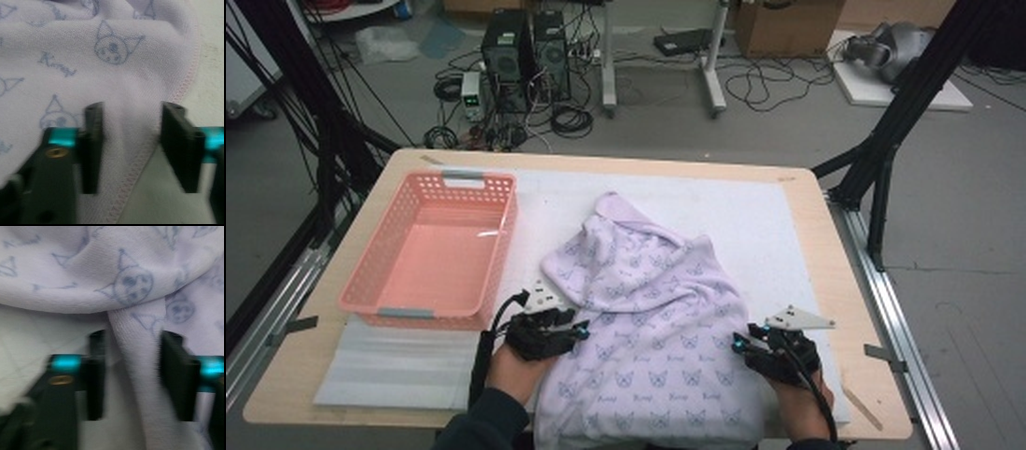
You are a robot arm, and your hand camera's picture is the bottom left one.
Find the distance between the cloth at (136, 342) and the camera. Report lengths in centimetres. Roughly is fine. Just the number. 10
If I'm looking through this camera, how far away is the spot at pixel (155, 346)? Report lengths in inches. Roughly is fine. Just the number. 4
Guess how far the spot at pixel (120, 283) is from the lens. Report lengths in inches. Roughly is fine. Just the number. 4
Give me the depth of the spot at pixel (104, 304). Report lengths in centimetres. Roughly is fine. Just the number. 10
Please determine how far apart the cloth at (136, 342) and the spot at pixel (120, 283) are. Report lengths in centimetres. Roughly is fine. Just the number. 3
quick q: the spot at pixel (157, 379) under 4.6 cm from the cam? Nope.
